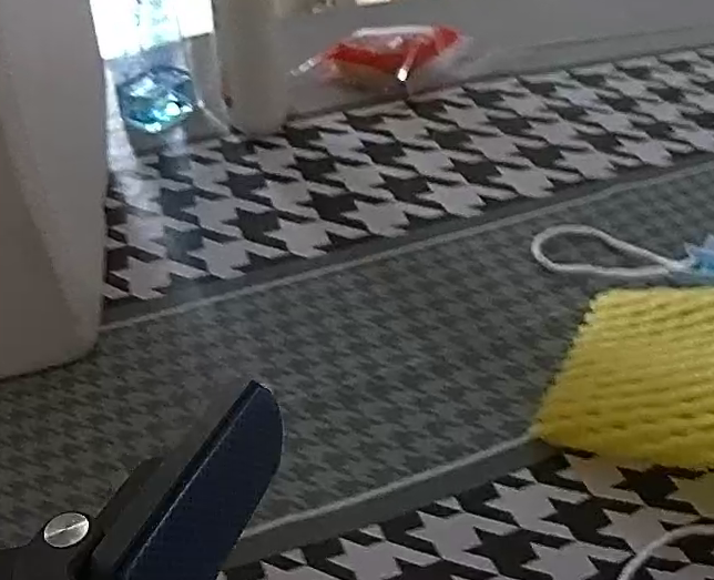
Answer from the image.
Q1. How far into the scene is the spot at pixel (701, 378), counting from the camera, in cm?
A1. 18.2 cm

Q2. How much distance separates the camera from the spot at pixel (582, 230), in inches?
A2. 10.9 in

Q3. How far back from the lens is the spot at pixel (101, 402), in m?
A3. 0.237 m

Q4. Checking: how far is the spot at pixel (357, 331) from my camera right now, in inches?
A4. 9.9 in

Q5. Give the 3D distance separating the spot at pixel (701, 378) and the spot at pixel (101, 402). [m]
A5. 0.202 m

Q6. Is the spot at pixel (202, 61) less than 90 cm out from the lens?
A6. yes

